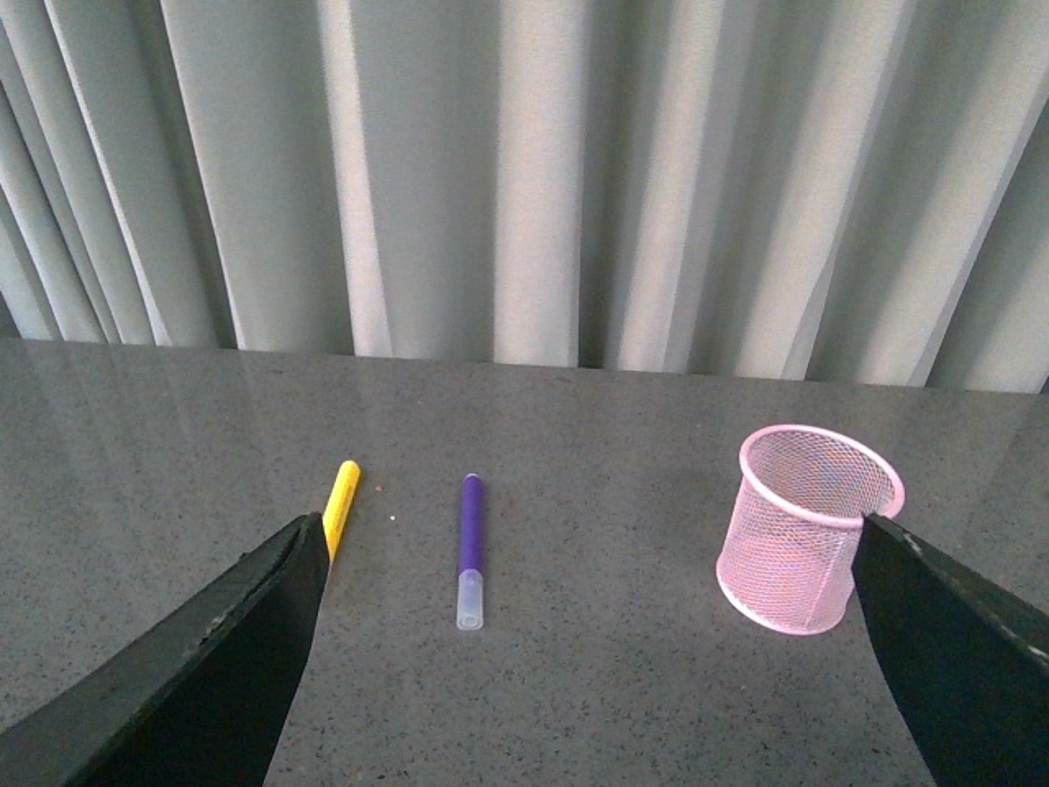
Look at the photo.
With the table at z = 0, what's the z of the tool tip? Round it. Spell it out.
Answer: Twenty-four centimetres.
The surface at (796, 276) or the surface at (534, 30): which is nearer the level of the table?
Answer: The surface at (796, 276).
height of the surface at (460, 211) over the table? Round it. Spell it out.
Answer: Fifteen centimetres.
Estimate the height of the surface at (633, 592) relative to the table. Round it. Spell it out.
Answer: Zero centimetres.
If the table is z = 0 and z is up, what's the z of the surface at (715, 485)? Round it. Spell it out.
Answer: Zero centimetres.
